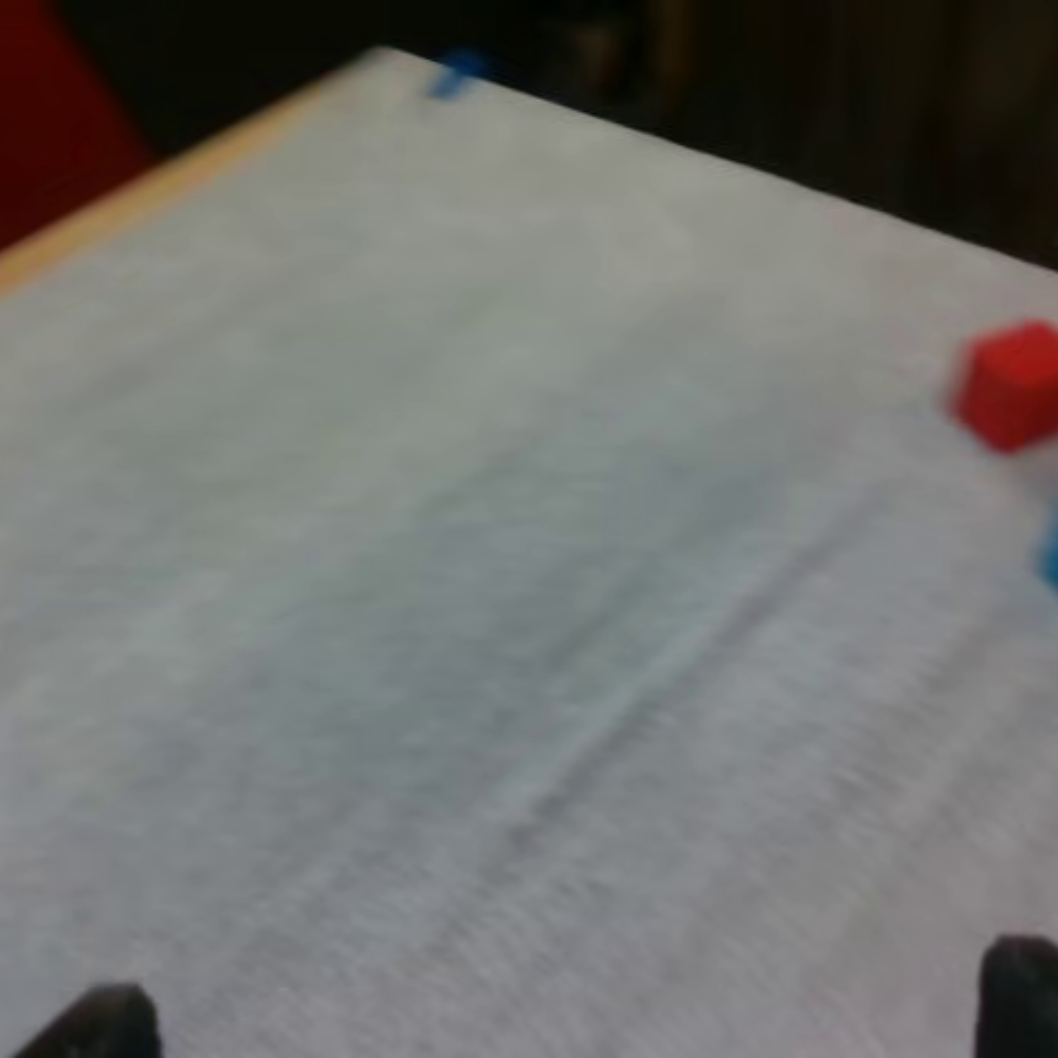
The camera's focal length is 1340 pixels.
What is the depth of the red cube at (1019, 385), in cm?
57.0
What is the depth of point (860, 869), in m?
0.440
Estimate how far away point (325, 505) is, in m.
0.590
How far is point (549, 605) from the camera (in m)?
0.536
